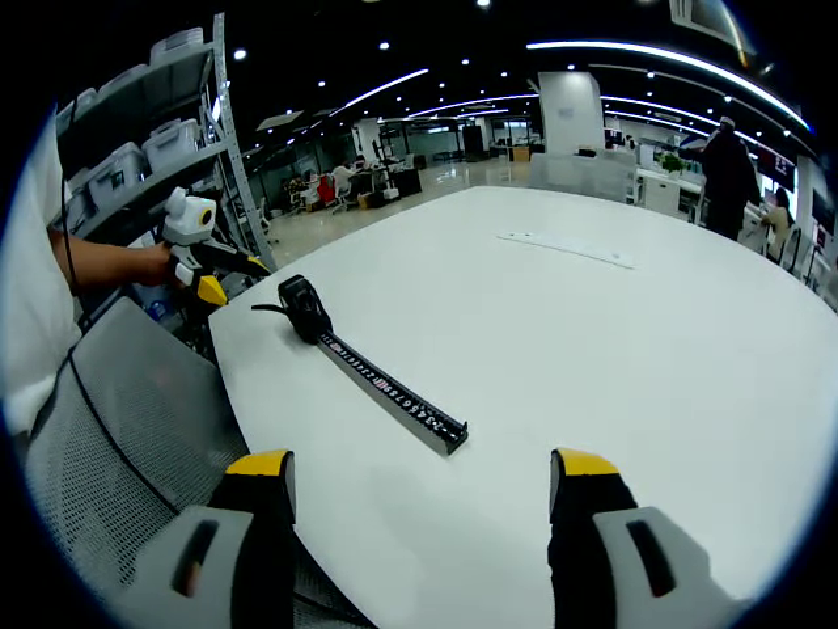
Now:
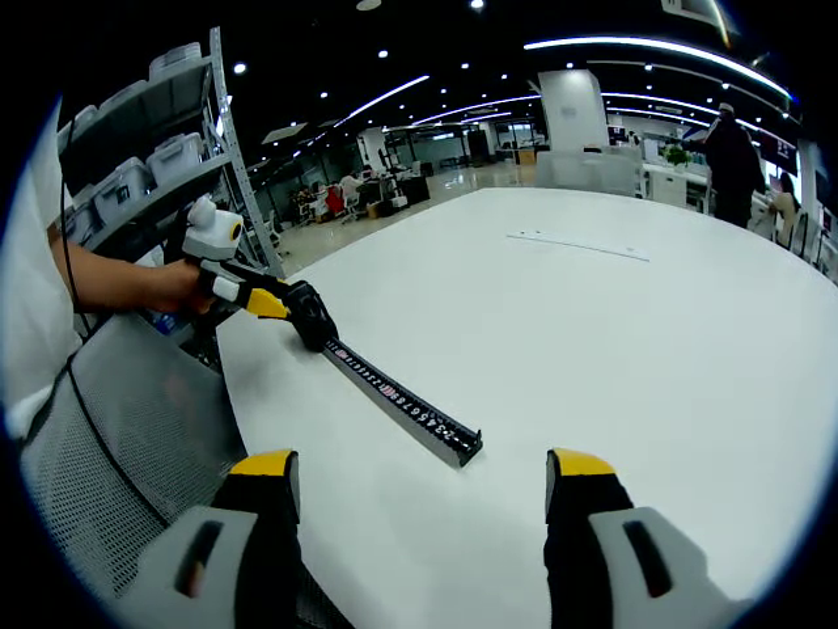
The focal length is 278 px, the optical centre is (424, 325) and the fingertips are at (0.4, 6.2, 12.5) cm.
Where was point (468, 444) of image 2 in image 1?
[455, 434]
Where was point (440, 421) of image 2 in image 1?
[430, 413]
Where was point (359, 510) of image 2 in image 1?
[352, 496]
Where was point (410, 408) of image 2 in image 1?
[402, 400]
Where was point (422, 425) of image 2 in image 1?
[413, 416]
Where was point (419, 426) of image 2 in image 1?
[410, 417]
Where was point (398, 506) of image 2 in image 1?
[390, 491]
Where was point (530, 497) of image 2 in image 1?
[518, 485]
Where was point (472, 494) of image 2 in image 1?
[459, 481]
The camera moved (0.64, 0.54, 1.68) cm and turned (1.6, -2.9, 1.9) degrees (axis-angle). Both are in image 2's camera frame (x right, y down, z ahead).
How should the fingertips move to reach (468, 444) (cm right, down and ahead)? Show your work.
Match in image 1: (455, 434)
Lens distortion: small
Without the rotation = (455, 434) rotated by (-1.6, 2.9, -1.9) degrees = (474, 443)
Shift in x = 474 - 468 = 6 px, too small to triangulate
Estimated depth: about 18.5 cm
Right of the camera: about 3.2 cm
Down from the camera: about 8.6 cm
From the fingertips = (right, down, depth) - fingertips = (3.2, 8.6, 18.5) - (0.4, 6.2, 12.5) = (2.8, 2.4, 6.0) cm
Between the fingers? no
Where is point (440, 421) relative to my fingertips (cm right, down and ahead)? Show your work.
Match in image 1: (430, 413)
Lens distortion: small
Without the rotation = (430, 413) rotated by (-1.6, 2.9, -1.9) degrees = (447, 421)
Shift in x = 447 - 440 = 7 px, too small to triangulate
Estimated depth: about 21.1 cm
Right of the camera: about 1.3 cm
Down from the camera: about 7.6 cm
From the fingertips = (right, down, depth) - fingertips = (1.3, 7.6, 21.1) - (0.4, 6.2, 12.5) = (0.9, 1.4, 8.6) cm
Between the fingers? no
